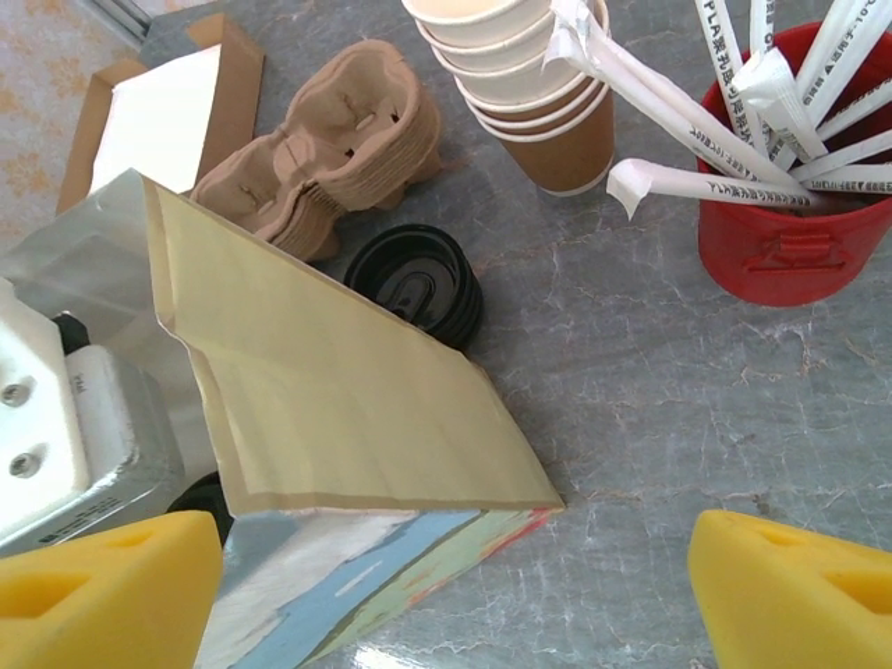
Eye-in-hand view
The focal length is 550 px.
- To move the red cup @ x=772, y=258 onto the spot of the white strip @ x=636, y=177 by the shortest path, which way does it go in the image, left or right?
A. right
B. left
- B
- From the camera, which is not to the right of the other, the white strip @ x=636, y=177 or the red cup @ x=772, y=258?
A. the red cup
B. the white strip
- B
